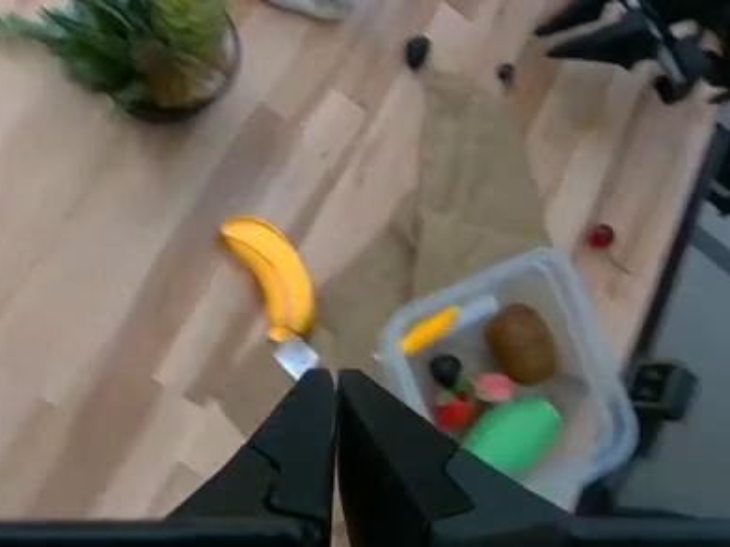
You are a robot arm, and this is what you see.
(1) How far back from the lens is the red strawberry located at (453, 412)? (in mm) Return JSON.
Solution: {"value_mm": 471}
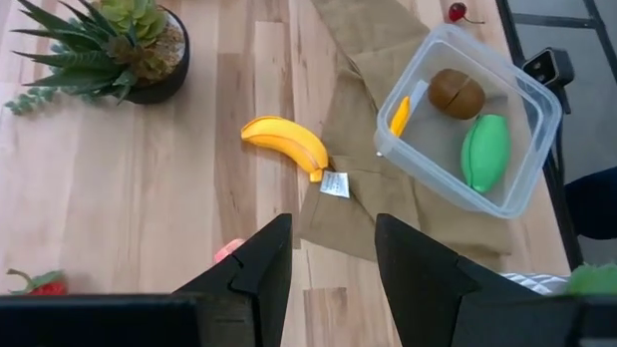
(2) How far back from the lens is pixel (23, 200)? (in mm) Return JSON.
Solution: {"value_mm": 301}
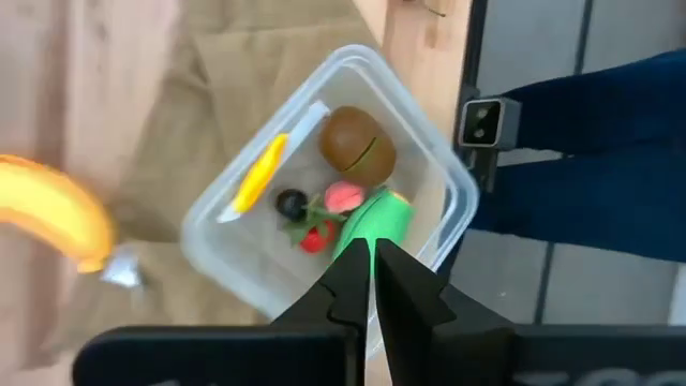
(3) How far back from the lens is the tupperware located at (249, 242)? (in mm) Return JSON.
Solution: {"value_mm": 272}
